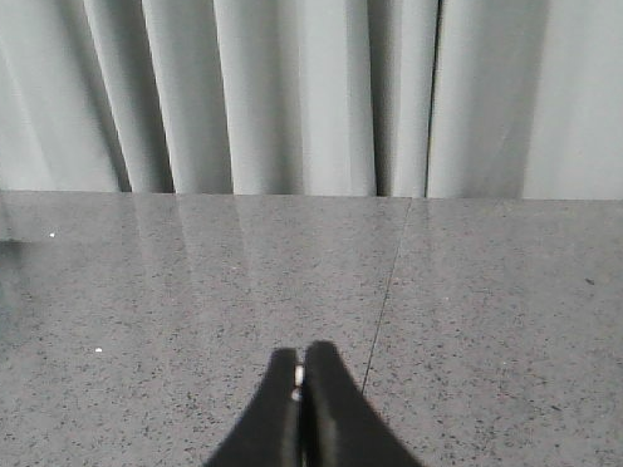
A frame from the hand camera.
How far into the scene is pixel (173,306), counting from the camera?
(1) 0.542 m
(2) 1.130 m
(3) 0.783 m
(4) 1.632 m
1
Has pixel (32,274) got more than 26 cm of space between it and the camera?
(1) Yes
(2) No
1
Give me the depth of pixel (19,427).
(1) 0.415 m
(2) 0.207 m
1
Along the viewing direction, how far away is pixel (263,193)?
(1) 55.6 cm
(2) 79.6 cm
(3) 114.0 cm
2
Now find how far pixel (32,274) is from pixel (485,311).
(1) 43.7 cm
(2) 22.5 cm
1
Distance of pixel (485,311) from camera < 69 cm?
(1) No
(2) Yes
2
